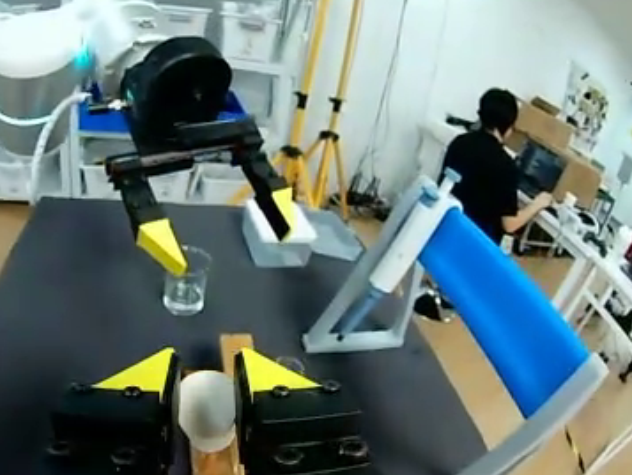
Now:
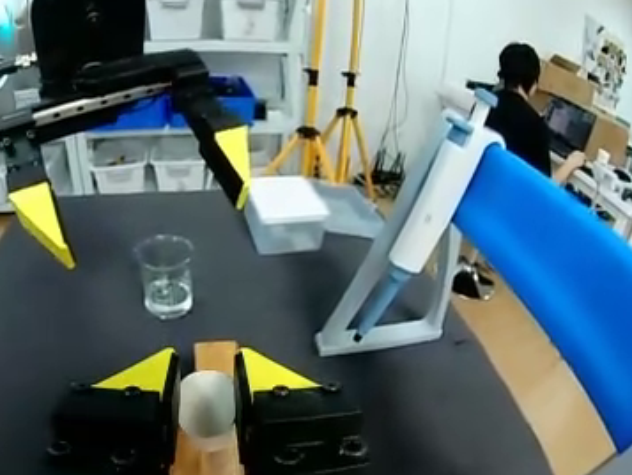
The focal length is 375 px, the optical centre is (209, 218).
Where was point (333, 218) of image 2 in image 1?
[319, 241]
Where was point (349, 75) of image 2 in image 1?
[336, 101]
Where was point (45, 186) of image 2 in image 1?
[165, 222]
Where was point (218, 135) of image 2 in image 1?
[274, 193]
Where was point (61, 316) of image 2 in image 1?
[89, 308]
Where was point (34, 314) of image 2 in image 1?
[64, 305]
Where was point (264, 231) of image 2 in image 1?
[261, 247]
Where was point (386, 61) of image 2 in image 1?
[372, 88]
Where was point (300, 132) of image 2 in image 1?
[284, 150]
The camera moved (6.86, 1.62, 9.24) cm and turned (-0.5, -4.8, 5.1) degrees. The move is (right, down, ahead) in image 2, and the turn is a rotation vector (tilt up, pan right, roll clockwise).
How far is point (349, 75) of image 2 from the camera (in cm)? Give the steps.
In image 1: (336, 101)
Lens distortion: too large to triangulate
Depth by eye: about 176.8 cm
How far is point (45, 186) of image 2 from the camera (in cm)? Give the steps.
In image 1: (165, 222)
Lens distortion: too large to triangulate
Depth by eye: about 16.0 cm
